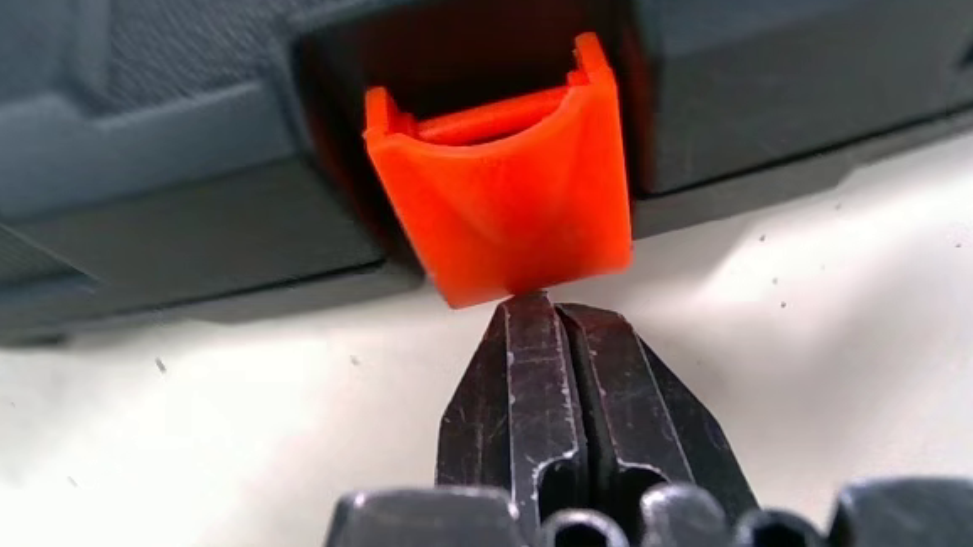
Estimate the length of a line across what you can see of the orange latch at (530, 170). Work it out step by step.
True span ≈ 2.6 cm
Edges: (390, 206), (624, 147)
Span in pixels = √((624 − 390)² + (206 − 147)²) = 241 px
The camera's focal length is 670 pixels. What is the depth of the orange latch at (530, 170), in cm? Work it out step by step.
Distance = focal length × true span / span in pixels = 670 × 2.6 / 241 = 7.2 cm
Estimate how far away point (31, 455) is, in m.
0.127
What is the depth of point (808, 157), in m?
0.086
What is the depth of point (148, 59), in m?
0.069
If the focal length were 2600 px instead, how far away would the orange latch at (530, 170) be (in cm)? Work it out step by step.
Distance = focal length × true span / span in pixels = 2600 × 2.6 / 241 = 28.0 cm
